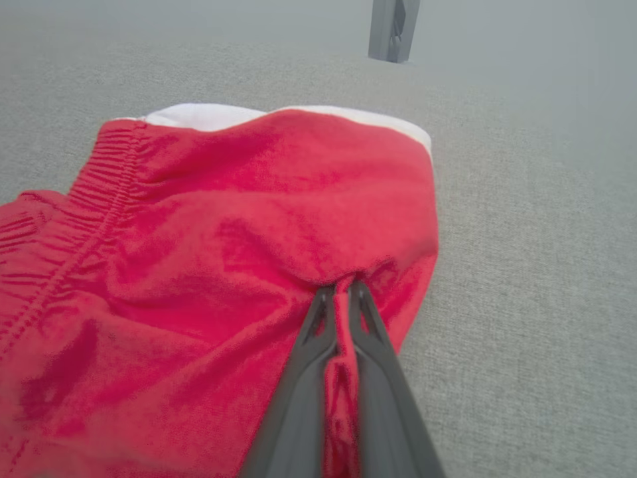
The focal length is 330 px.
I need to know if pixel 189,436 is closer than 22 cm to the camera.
yep
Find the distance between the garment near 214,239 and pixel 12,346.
Best guess: 8.0 cm.
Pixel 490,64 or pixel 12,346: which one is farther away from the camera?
Pixel 490,64, by depth.
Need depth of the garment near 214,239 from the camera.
It's 13.2 cm away.
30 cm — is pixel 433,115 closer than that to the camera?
yep
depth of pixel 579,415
Roughly 11.3 cm from the viewpoint.
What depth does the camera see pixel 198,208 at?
Its depth is about 14.8 cm.
